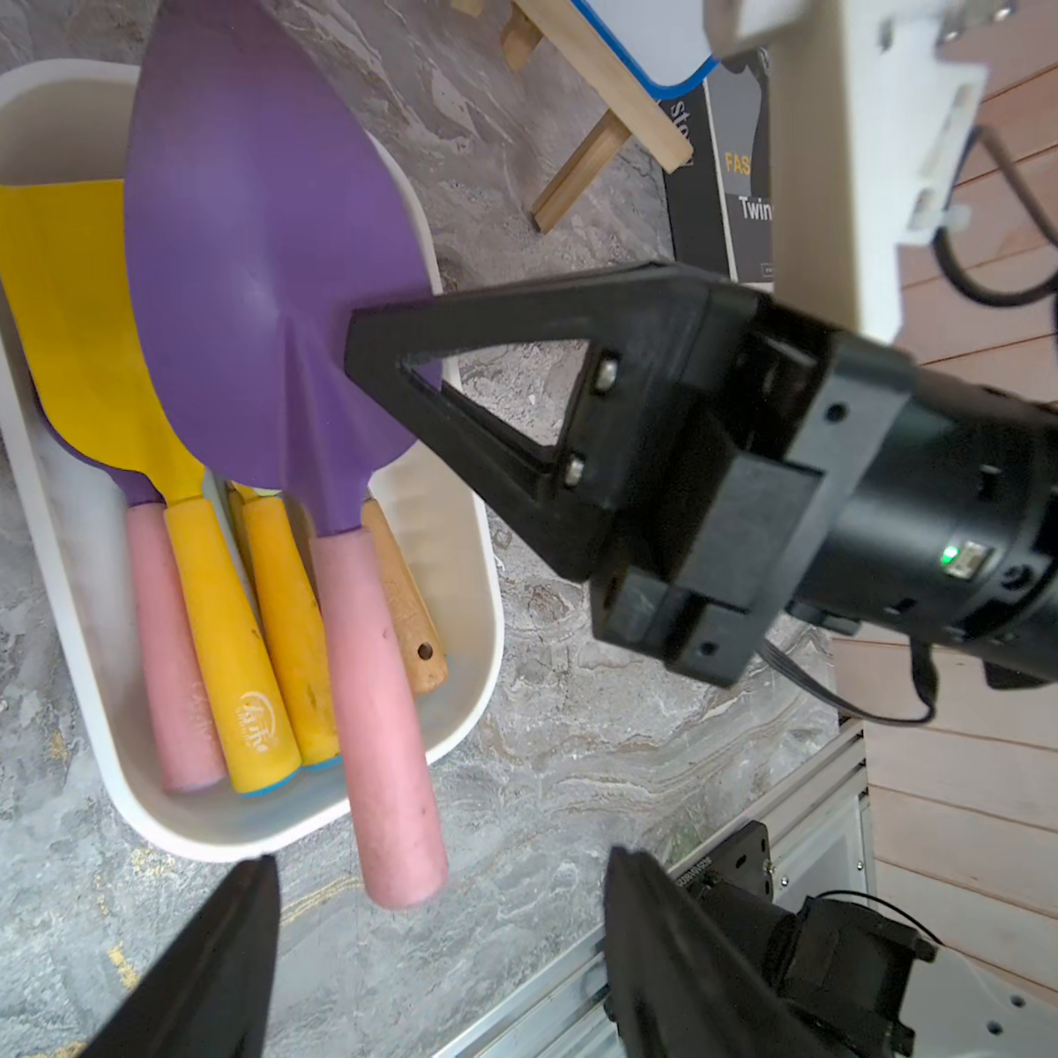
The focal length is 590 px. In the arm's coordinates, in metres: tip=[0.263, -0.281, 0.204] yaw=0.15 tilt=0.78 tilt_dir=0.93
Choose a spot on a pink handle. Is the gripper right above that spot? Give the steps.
Pink handle: pixel (390, 787)
Spot straight below the gripper: (216, 715)
Gap right in the image ≈ 0.022 m
Gap up in the image ≈ -0.005 m
Image right, in the arm's axes = (cos(yaw), sin(yaw)) = (cos(0.15), sin(0.15)) = (0.989, 0.149)
Image up, in the arm's axes = (-sin(yaw), cos(yaw)) = (-0.149, 0.989)
Move = gap right · image right + gap up · image up = 0.022 · (0.989, 0.149) + (-0.005) · (-0.149, 0.989) = (0.023, -0.002) m
Target = tip + move = (0.263, -0.281) + (0.023, -0.002) = (0.286, -0.283) m
Length of the move = √(0.023² + (-0.002)²) = 0.023 m
Lined up (within 0.02 m)? 0.023 ≥ 0.02, so no
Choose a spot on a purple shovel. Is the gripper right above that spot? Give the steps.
Purple shovel: pixel (272, 236)
Spot straight below the gripper: (216, 715)
Gap right in the image ≈ -0.014 m, after correcting for the viewing angle (in raw pixels, the point is right of the landing spot)
Gap up in the image ≈ 0.114 m
Image right, in the arm's axes = (cos(yaw), sin(yaw)) = (cos(0.15), sin(0.15)) = (0.989, 0.149)
Image up, in the arm's axes = (-sin(yaw), cos(yaw)) = (-0.149, 0.989)
Move = gap right · image right + gap up · image up = -0.014 · (0.989, 0.149) + 0.114 · (-0.149, 0.989) = (-0.031, 0.111) m
Target = tip + move = (0.263, -0.281) + (-0.031, 0.111) = (0.232, -0.170) m
Length of the move = √((-0.031)² + 0.111²) = 0.115 m
Lined up (within 0.02 m)? 0.115 ≥ 0.02, so no
